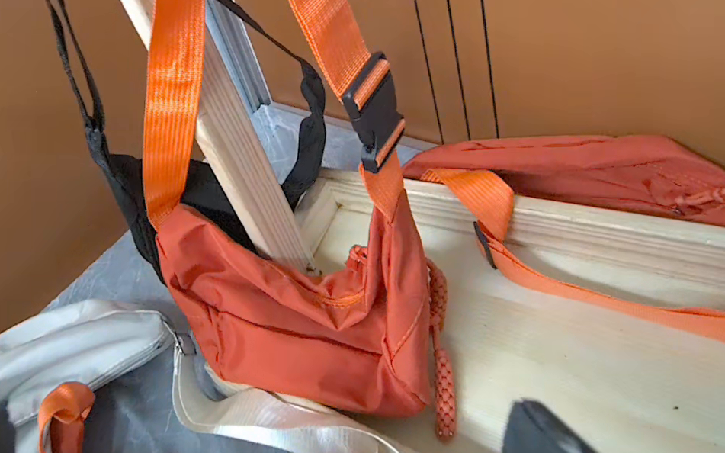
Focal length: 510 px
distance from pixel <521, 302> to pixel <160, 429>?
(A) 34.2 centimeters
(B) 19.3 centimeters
(A)
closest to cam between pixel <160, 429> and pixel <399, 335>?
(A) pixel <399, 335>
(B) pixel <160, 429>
(A)
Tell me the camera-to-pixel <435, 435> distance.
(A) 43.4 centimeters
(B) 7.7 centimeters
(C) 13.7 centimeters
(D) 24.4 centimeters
(A)
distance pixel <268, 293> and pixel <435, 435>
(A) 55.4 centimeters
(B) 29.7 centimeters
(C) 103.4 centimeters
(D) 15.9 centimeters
(D)
